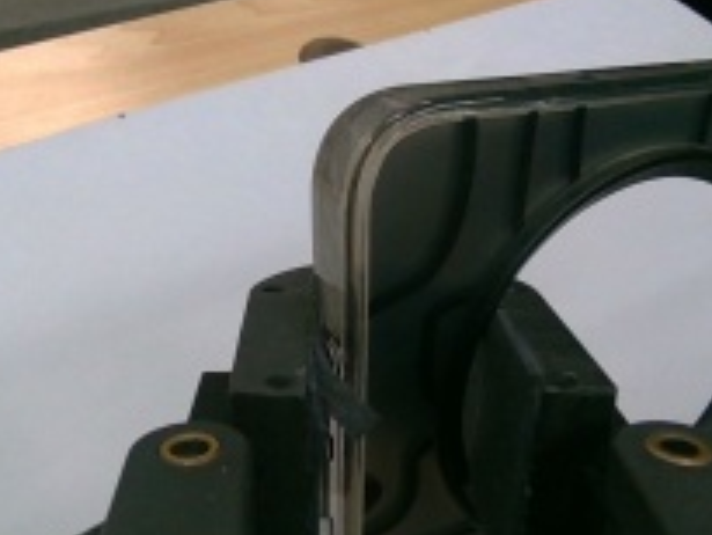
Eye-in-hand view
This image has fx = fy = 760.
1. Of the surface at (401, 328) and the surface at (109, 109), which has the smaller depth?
the surface at (401, 328)
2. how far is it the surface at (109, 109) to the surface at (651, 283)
29.4 cm
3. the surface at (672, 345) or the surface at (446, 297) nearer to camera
the surface at (446, 297)
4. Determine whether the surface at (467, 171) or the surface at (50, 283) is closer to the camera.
the surface at (467, 171)
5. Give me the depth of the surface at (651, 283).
36.7 cm
